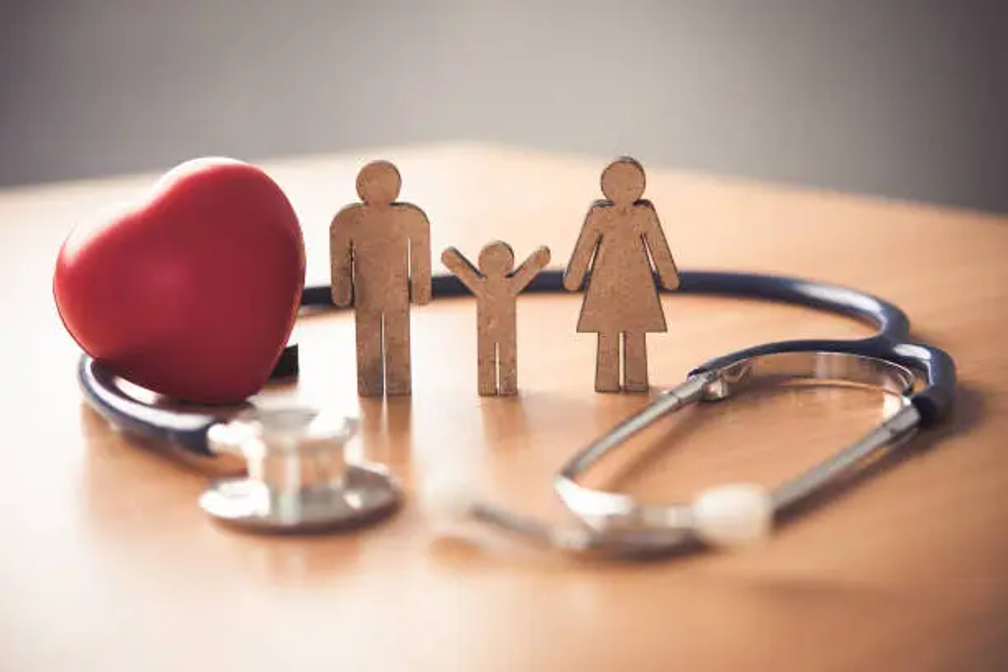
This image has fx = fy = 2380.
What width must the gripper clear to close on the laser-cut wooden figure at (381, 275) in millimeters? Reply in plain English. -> Width-wise, the laser-cut wooden figure at (381, 275) comes in at 27 mm.
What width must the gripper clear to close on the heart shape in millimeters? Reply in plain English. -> Side to side, the width of the heart shape is about 68 mm.
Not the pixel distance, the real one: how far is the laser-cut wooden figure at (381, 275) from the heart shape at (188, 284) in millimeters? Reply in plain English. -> Measured in 3D, the distance from the laser-cut wooden figure at (381, 275) to the heart shape at (188, 284) is 56 mm.
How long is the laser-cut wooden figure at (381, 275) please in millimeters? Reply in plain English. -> The maximum extent of the laser-cut wooden figure at (381, 275) is roughly 64 mm.
